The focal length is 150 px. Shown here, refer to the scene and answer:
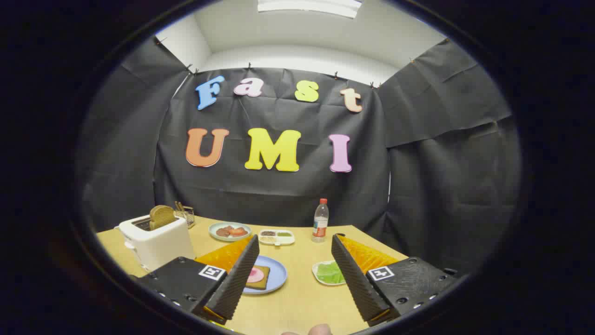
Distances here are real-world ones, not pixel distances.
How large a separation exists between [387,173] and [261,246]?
102.3 centimetres

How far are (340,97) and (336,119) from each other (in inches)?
9.68

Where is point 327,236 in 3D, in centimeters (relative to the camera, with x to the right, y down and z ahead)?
(12.6, 37.9, 68.1)

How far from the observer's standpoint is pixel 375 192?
3.311 feet

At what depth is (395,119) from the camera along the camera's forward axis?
930 millimetres

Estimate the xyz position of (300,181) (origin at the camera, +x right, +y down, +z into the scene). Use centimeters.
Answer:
(-0.9, 8.0, 97.6)

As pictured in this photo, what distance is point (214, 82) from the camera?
0.868 metres

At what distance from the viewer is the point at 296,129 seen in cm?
100.2

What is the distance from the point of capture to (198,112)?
862 millimetres

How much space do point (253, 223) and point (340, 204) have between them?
61.3 centimetres

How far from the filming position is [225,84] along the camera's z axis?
2.965ft

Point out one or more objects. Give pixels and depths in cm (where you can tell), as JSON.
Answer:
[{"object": "small wire rack", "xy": [184, 215]}, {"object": "small white tray", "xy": [321, 269], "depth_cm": 35.9}, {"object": "red cap", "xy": [323, 202], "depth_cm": 61.9}, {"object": "browned slice", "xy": [161, 215]}, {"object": "white toaster", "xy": [155, 244]}, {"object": "blue plate", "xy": [274, 277], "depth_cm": 30.3}]

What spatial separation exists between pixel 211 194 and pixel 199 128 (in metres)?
0.559

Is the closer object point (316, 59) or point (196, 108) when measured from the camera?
point (196, 108)

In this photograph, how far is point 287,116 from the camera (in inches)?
39.10

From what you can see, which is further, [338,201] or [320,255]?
[338,201]

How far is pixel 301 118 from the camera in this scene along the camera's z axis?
101.0 centimetres

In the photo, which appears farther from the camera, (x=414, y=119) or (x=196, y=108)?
(x=196, y=108)
